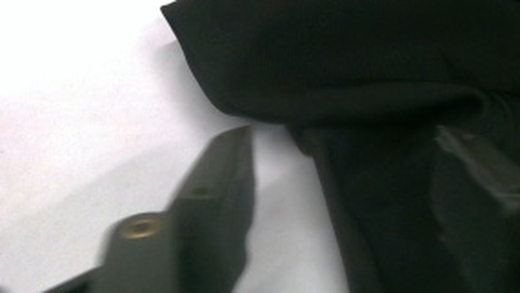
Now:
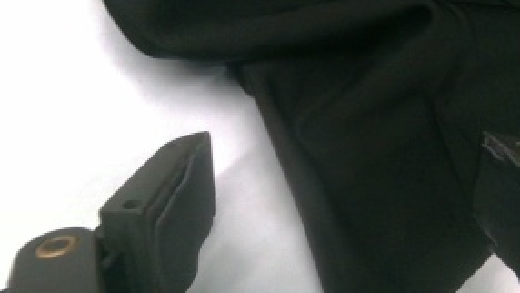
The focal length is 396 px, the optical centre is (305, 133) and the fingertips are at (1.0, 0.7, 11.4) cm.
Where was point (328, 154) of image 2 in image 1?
[375, 220]
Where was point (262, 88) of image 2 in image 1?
[322, 152]
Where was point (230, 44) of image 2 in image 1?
[298, 110]
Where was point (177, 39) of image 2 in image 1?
[251, 100]
